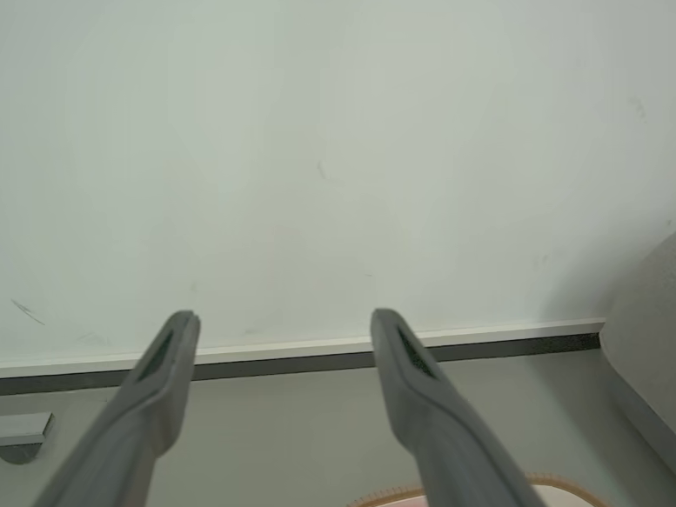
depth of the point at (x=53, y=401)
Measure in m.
about 0.655 m
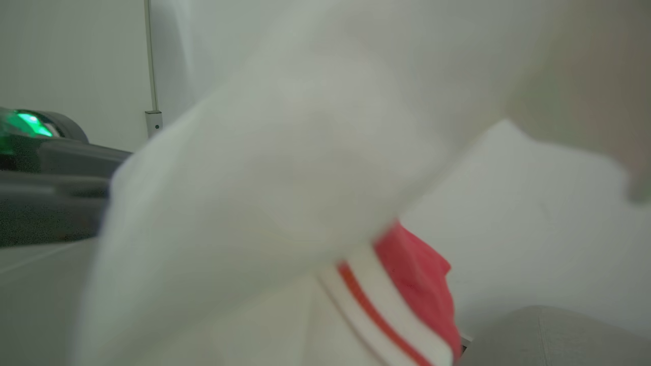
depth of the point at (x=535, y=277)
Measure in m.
about 0.474 m
